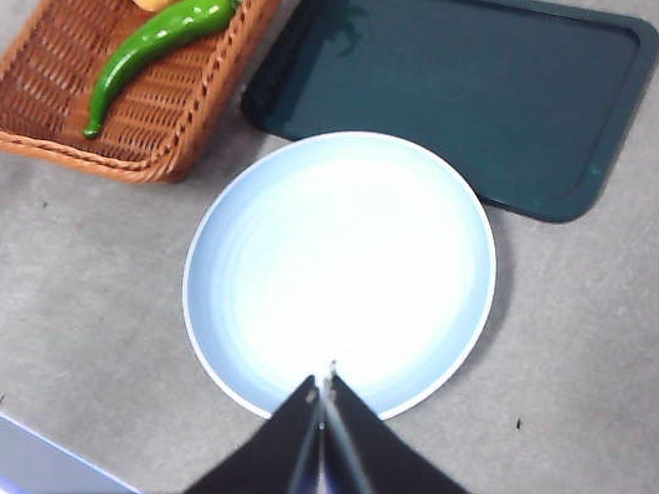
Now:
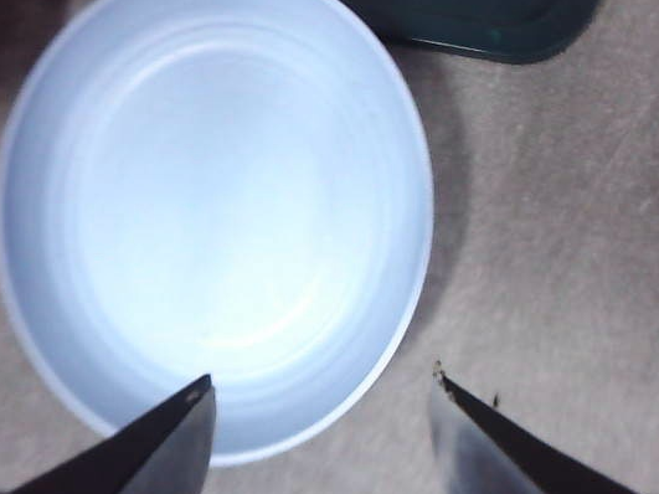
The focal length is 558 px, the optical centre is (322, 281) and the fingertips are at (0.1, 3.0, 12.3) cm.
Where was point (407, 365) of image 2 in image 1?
[459, 392]
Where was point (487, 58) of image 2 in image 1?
[530, 216]
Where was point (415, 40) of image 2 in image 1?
[487, 198]
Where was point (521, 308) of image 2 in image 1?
[540, 363]
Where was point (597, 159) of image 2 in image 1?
[593, 281]
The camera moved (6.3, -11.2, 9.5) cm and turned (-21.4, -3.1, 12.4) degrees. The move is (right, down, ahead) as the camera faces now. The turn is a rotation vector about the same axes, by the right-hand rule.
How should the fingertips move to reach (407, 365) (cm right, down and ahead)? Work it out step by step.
In image 1: (459, 392)
Lens distortion: small
Without the rotation = (459, 392) rotated by (21.4, 3.1, -12.4) degrees = (491, 146)
Disparity in y = 146 − 365 = -219 px
Pixels from centre = 146 − 281 = -135 px
Depth = (focal length × move down − pixels from centre × move ahead) / disparity = (558 × (-11.2) − (-135) × 9.5) / (-219) = (-6249.6 − (-1282.5)) / (-219) = -4967.1 / (-219) = 22.7 cm
Right of the camera = (x − centre x) × depth / focal length = (407 − 322) × 22.7 / 558 = 3.5 cm
Down from the camera = (y − centre y) × depth / focal length = (365 − 281) × 22.7 / 558 = 3.4 cm
From the fingertips = (right, down, depth) − fingertips = (3.5, 3.4, 22.7) − (0.1, 3.0, 12.3) = (3.4, 0.4, 10.4) cm
If I closed now, would that point be between the fingertips? no
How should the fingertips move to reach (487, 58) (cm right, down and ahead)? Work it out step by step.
In image 1: (530, 216)
Lens distortion: small
Without the rotation = (530, 216) rotated by (21.4, 3.1, -12.4) degrees = (551, -77)
Disparity in y = -77 − 58 = -135 px
Pixels from centre = -77 − 281 = -358 px
Depth = (focal length × move down − pixels from centre × move ahead) / disparity = (558 × (-11.2) − (-358) × 9.5) / (-135) = (-6249.6 − (-3401)) / (-135) = -2848.6 / (-135) = 21.1 cm
Right of the camera = (x − centre x) × depth / focal length = (487 − 322) × 21.1 / 558 = 6.2 cm
Down from the camera = (y − centre y) × depth / focal length = (58 − 281) × 21.1 / 558 = -8.4 cm
From the fingertips = (right, down, depth) − fingertips = (6.2, -8.4, 21.1) − (0.1, 3.0, 12.3) = (6.1, -11.4, 8.8) cm
If I closed now, would that point be between the fingertips? no
